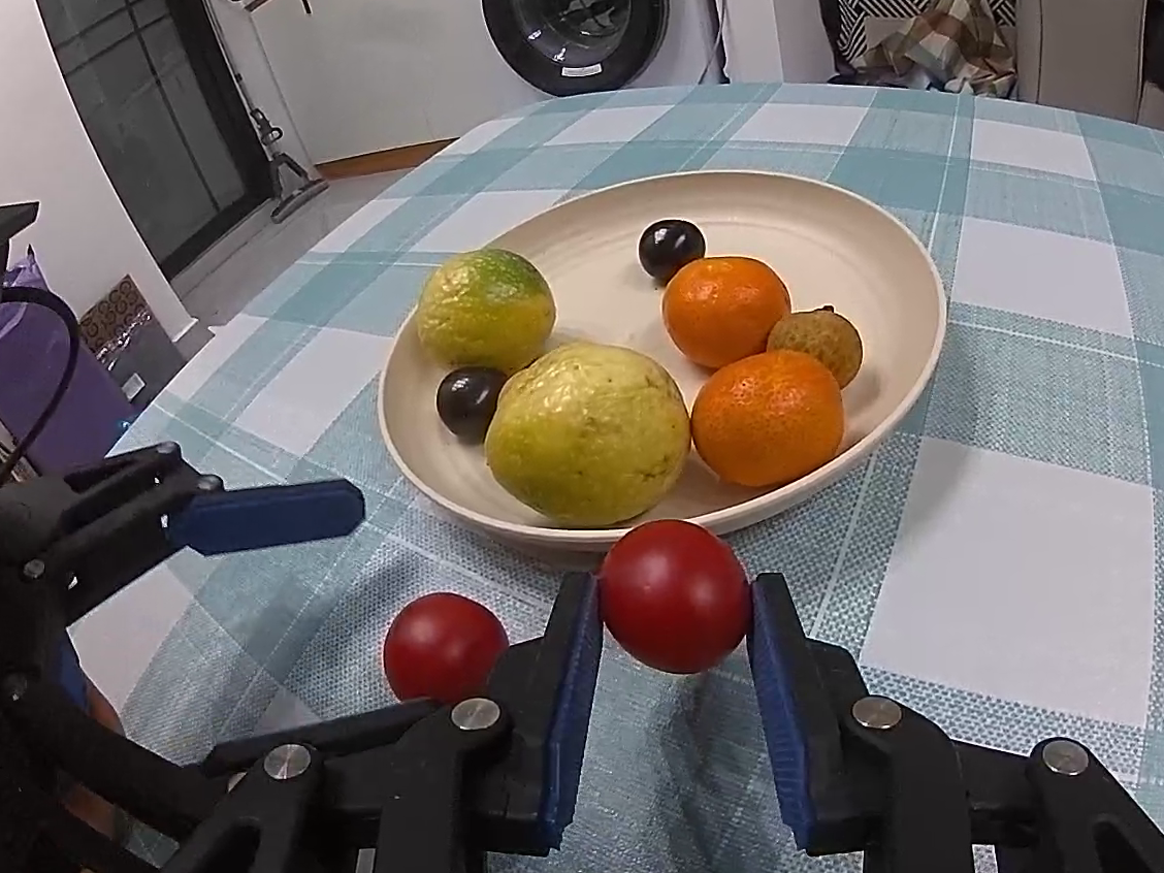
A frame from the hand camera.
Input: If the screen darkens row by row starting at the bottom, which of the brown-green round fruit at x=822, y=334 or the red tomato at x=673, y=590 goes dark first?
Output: the red tomato
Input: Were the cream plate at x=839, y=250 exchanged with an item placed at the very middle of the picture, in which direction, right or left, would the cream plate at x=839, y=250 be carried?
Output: left
